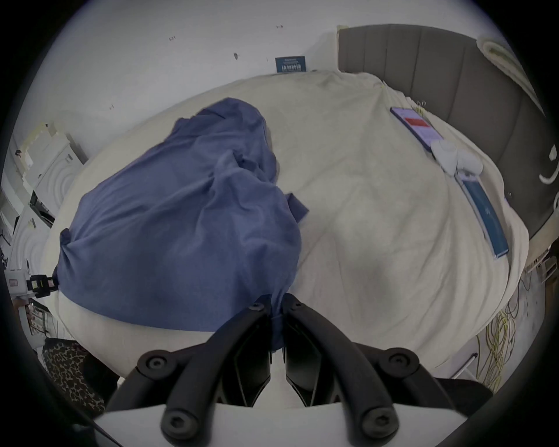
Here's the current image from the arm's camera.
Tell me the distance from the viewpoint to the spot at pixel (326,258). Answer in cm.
13.3cm
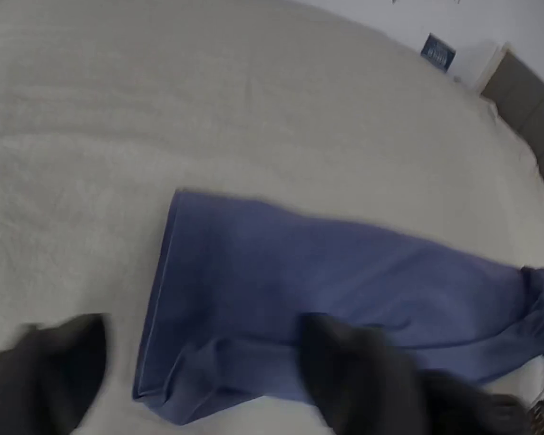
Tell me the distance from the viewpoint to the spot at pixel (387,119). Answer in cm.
37.6cm
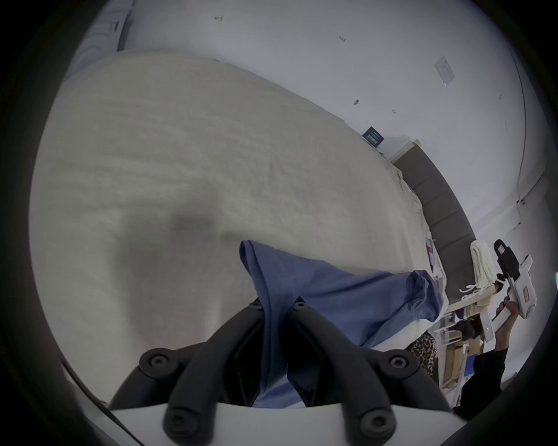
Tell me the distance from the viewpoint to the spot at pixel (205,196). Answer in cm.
18.9cm
